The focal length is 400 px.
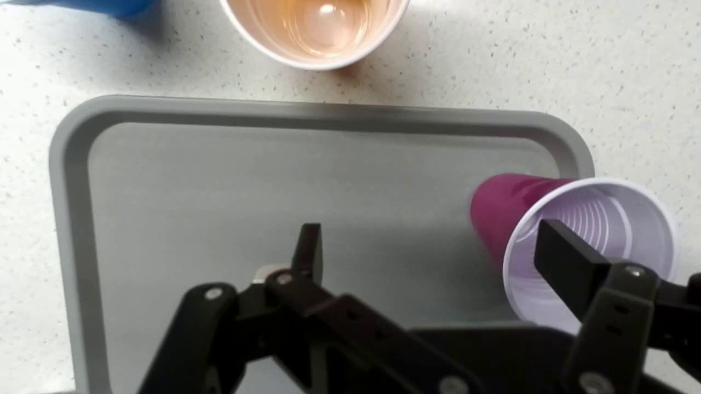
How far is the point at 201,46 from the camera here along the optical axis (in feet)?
0.98

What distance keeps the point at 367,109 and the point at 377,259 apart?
0.408 ft

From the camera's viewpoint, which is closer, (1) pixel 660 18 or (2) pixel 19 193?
(1) pixel 660 18

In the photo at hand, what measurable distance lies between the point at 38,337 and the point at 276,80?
0.30 m

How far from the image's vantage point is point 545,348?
8.7 centimetres

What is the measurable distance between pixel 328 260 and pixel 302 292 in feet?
0.76

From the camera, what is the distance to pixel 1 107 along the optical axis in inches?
12.03

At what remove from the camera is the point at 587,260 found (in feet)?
0.41

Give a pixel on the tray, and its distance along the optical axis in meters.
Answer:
(274, 181), 0.319 meters

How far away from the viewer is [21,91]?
303 millimetres

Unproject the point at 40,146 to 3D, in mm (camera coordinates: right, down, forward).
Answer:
(-245, -36, 312)

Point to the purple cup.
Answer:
(504, 213)

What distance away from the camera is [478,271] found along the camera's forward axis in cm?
33.7

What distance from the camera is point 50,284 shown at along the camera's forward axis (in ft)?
1.10

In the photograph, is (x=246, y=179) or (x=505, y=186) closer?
(x=505, y=186)

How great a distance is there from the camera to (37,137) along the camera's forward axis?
311 mm

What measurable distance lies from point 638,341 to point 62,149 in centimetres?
35.4

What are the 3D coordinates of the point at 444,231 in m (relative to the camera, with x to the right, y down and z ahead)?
(0.074, 0.032, 0.329)

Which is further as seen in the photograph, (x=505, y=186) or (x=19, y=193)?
(x=19, y=193)
